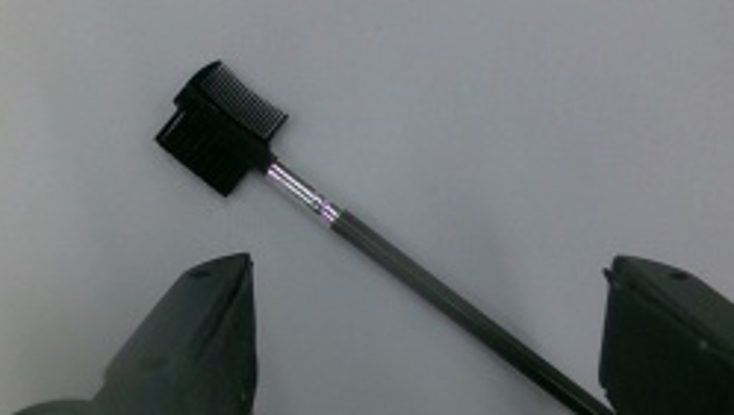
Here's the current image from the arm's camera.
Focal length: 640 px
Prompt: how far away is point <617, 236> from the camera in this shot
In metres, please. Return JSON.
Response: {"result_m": 0.154}

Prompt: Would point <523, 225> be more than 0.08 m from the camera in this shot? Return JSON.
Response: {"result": true}

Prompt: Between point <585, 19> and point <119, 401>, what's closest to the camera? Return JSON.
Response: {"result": "point <119, 401>"}

